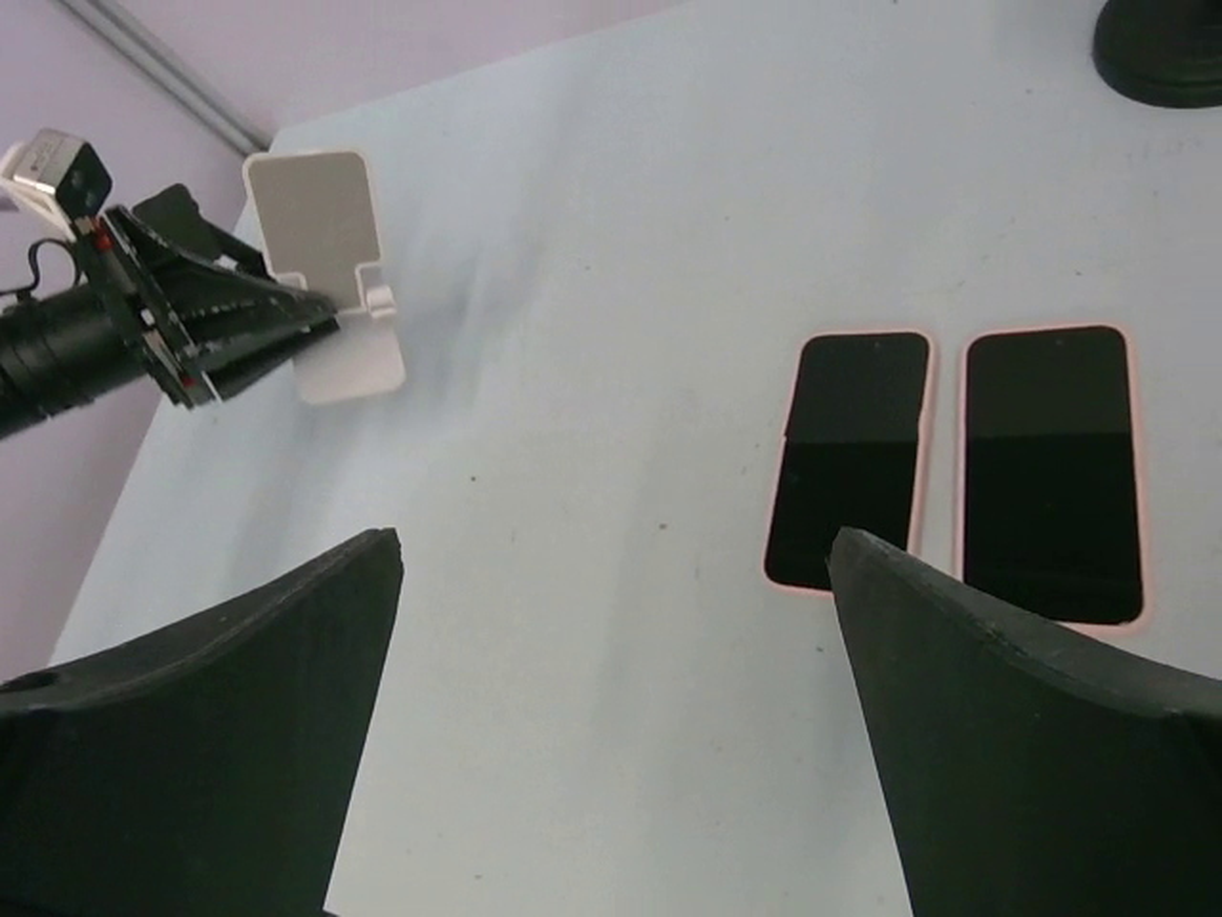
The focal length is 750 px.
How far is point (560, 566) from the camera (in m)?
0.46
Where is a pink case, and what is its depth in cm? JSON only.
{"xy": [1135, 625], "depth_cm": 30.8}
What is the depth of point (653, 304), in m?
0.50
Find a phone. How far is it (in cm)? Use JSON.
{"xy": [854, 430], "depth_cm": 39.2}
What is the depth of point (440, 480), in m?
0.53
